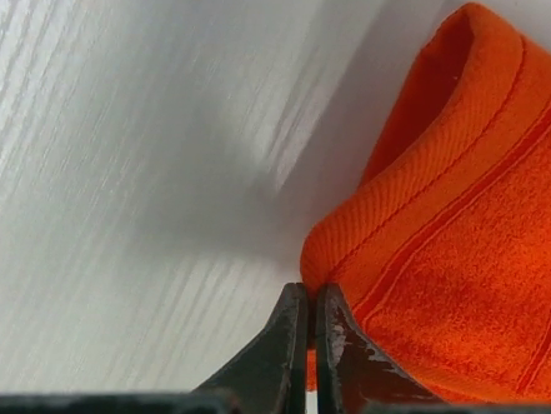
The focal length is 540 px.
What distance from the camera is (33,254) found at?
5.62 inches

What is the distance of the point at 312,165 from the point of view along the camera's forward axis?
15.0 cm

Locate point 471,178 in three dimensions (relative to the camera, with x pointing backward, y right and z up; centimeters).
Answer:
(-15.5, 5.8, 0.8)

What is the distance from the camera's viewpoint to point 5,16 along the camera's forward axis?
119 mm

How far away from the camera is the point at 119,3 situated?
0.123 m

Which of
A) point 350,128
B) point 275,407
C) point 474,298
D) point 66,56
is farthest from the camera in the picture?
point 474,298

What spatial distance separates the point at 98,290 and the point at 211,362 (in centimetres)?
4.3

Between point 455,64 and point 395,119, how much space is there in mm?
21

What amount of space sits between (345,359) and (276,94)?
7.5 centimetres

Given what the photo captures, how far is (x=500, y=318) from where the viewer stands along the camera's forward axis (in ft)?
0.576

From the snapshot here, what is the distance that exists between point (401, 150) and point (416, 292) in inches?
1.81

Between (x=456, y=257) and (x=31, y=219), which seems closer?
(x=31, y=219)

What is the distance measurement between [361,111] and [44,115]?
7.9 centimetres

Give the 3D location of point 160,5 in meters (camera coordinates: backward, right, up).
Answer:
(-0.125, -0.025, 0.045)

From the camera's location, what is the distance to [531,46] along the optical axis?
0.470 ft

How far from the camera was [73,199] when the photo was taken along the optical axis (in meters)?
0.139

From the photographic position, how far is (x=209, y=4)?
12.7 cm

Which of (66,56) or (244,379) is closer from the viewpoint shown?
(244,379)

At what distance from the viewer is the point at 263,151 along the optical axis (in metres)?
0.145

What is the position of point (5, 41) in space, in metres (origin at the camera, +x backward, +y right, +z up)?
(-0.121, -0.057, 0.035)

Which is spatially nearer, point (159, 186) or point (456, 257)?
point (159, 186)

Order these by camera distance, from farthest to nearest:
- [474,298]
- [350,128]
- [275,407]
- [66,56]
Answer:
[474,298] > [350,128] > [66,56] > [275,407]

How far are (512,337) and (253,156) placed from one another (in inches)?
4.39
